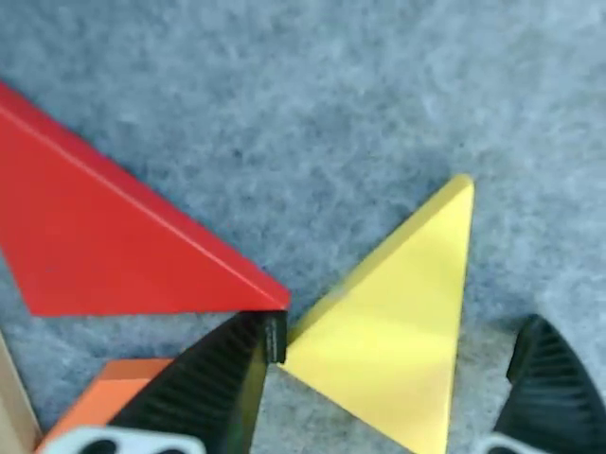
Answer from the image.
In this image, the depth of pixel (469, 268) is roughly 11.1 cm.
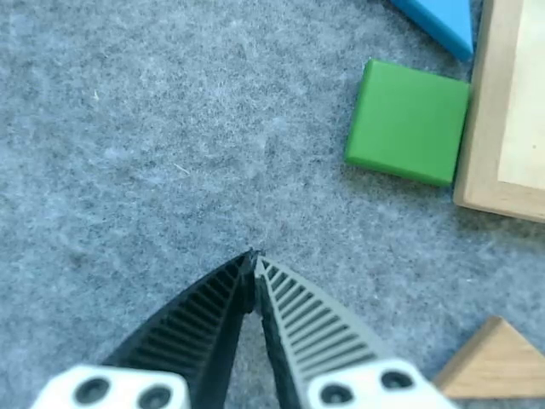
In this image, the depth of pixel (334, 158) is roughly 13.5 cm.
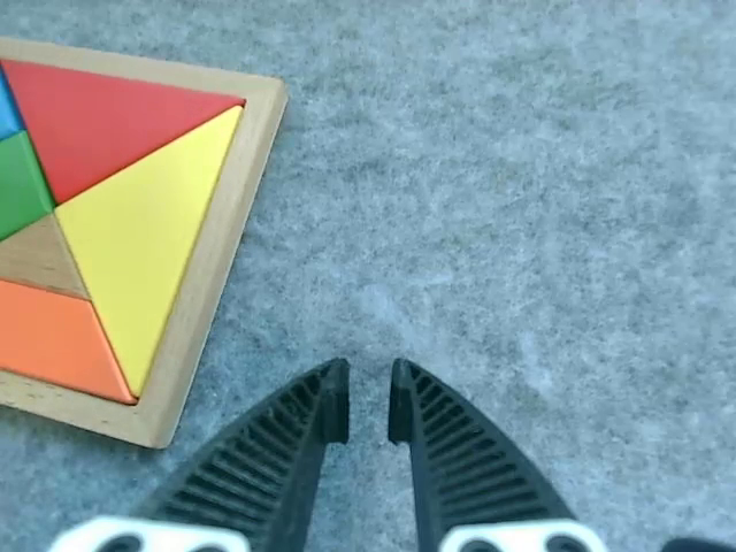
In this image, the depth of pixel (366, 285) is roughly 15.8 cm.
